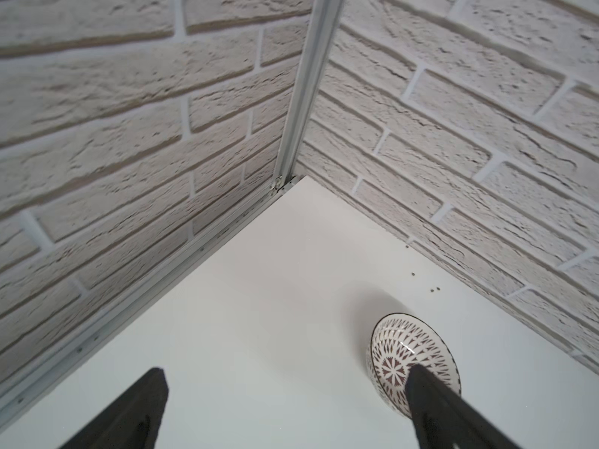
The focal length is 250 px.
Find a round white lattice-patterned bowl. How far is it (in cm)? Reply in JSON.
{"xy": [405, 343], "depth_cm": 35.1}
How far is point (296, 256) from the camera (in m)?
0.412
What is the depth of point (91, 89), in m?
0.179
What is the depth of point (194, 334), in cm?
30.7
